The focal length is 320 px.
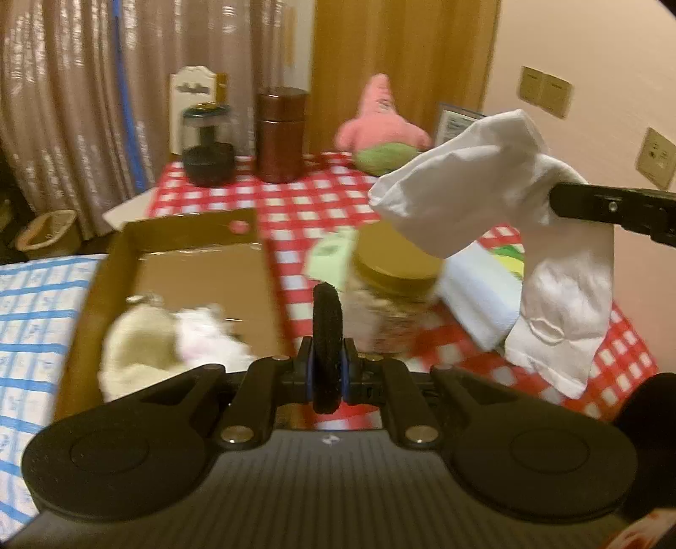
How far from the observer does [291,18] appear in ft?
2.661

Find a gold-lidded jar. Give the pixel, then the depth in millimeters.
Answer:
(397, 270), 273 millimeters

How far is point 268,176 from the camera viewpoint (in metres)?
0.650

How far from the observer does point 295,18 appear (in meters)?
0.767

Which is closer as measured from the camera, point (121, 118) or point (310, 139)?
point (310, 139)

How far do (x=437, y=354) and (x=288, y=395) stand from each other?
316 millimetres

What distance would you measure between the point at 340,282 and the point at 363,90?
0.539 meters

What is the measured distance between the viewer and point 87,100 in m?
1.089

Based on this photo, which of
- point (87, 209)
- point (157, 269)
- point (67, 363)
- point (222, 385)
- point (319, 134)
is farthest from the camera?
point (87, 209)

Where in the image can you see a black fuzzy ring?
[326, 344]

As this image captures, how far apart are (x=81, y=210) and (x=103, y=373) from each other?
183.0 centimetres

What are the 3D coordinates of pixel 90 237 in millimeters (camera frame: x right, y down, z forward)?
(-1533, -192, 1582)

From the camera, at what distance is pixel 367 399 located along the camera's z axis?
0.301 ft

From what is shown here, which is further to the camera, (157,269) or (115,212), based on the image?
(115,212)

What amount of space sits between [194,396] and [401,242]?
0.261 m

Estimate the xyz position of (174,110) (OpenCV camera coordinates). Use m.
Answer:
(-0.679, -0.687, 1.124)

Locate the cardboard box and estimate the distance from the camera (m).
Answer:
[198, 262], 0.450 m

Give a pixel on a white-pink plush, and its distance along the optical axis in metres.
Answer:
[206, 338], 0.288 metres

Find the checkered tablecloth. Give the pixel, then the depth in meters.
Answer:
(320,203), 0.607 meters

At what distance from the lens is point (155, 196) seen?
0.586 metres

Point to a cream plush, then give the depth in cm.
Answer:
(134, 351), 25.8 cm

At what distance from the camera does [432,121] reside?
79.7 centimetres

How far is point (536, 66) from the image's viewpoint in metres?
0.533
